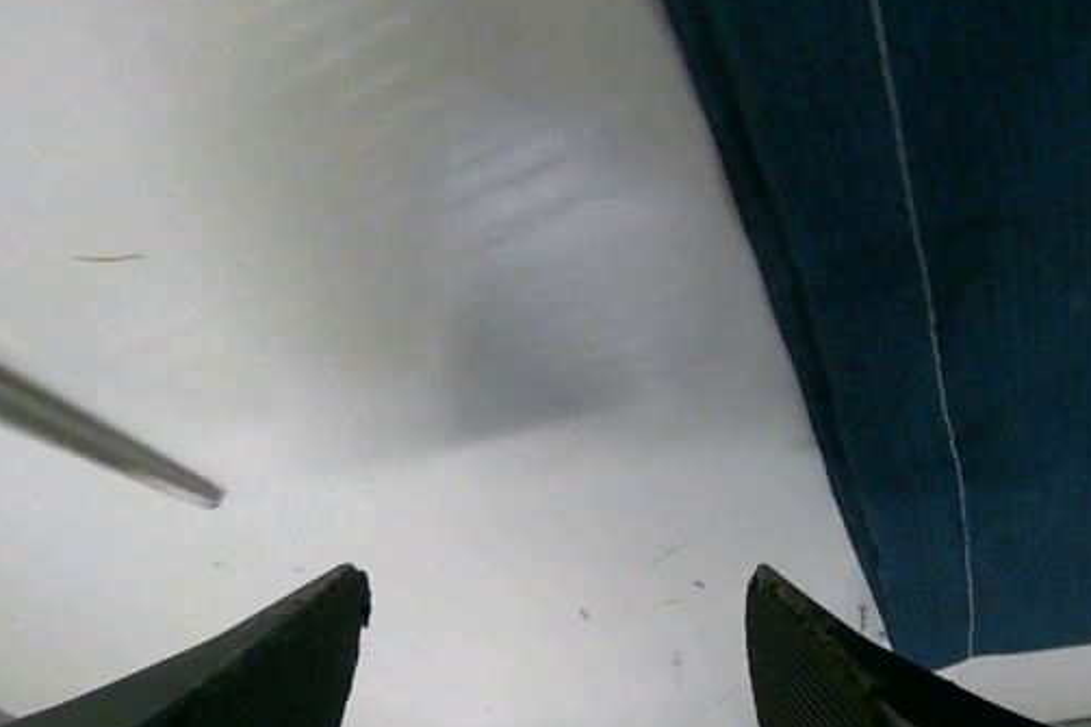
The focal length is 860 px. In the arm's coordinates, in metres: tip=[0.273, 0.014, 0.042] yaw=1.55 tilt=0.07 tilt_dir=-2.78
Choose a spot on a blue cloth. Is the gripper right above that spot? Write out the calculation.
Blue cloth: pixel (1087, 100)
Spot straight below the gripper: (559, 442)
Gap right in the image ≈ 0.073 m
Gap up in the image ≈ 0.074 m
Image right, in the arm's axes = (cos(yaw), sin(yaw)) = (cos(1.55), sin(1.55)) = (0.021, 1.000)
Image up, in the arm's axes = (-sin(yaw), cos(yaw)) = (-1.000, 0.021)
Move = gap right × image right + gap up × image up = 0.073 × (0.021, 1.000) + 0.074 × (-1.000, 0.021) = (-0.072, 0.075) m
Target = tip + move = (0.273, 0.014) + (-0.072, 0.075) = (0.201, 0.089) m
Length of the move = √((-0.072)² + 0.075²) = 0.104 m
Lined up (within 0.02 m)? 0.104 ≥ 0.02, so no
